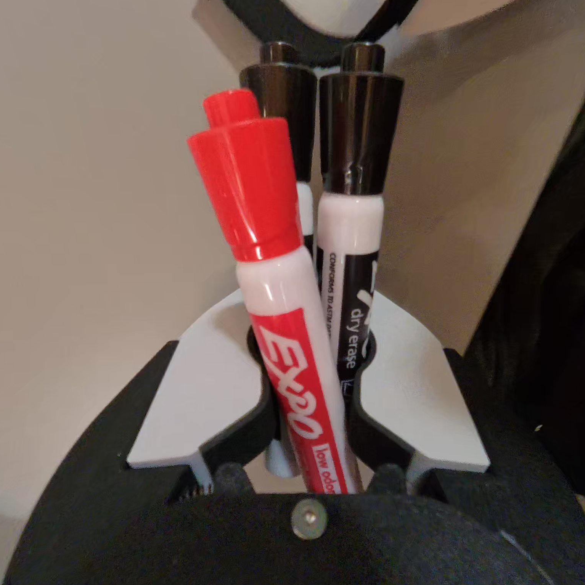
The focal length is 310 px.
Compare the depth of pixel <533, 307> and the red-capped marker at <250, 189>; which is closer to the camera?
The red-capped marker at <250, 189>
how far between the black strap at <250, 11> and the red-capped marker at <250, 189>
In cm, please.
~11.8 cm
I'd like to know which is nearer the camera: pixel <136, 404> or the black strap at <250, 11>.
Pixel <136, 404>
